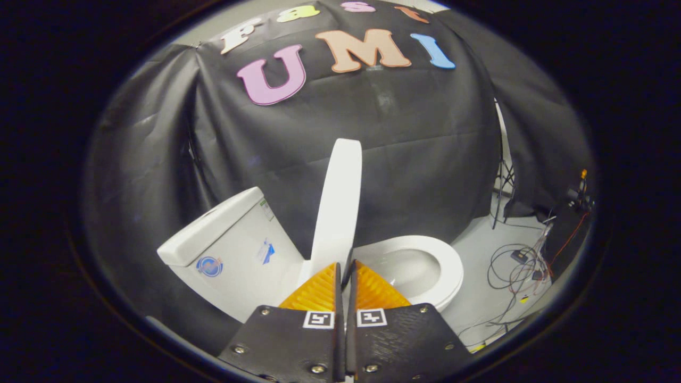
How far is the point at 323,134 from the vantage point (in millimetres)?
647

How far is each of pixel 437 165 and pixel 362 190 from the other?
35.8 centimetres

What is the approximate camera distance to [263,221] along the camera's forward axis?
430 mm

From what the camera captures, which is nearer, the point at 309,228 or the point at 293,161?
the point at 293,161

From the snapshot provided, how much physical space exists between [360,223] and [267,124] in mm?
660

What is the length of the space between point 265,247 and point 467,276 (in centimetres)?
86.7

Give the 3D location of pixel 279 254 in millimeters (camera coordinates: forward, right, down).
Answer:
(435, -183, 176)

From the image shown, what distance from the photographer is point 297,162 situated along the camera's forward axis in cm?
68.9

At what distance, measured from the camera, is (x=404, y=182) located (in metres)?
0.717

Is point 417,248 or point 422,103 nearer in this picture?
point 417,248

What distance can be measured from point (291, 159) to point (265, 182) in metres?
0.175

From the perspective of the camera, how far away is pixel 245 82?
52.3cm

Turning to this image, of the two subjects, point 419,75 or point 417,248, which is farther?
point 419,75

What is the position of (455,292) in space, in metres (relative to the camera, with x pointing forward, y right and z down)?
(0.287, 0.254, 0.251)

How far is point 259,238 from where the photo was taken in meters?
0.380

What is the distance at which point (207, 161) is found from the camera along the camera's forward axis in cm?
53.4

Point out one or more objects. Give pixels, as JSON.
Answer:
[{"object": "floor", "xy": [479, 308]}]

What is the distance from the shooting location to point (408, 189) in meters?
0.728
